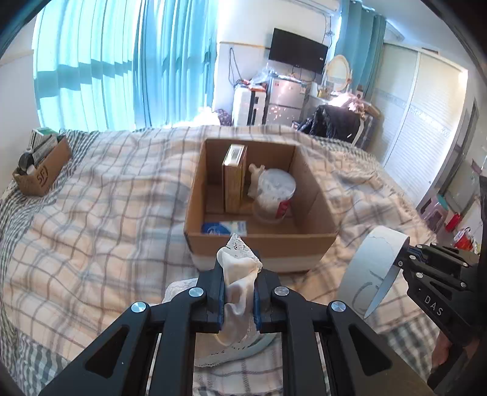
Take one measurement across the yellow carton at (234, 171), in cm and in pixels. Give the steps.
Actual size ≈ 12.9 cm
Endpoints: (233, 144), (237, 213)
Size in pixels = √((237 - 233)² + (213 - 144)²) = 69 px
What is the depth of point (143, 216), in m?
0.322
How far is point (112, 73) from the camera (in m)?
0.996
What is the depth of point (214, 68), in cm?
173.9
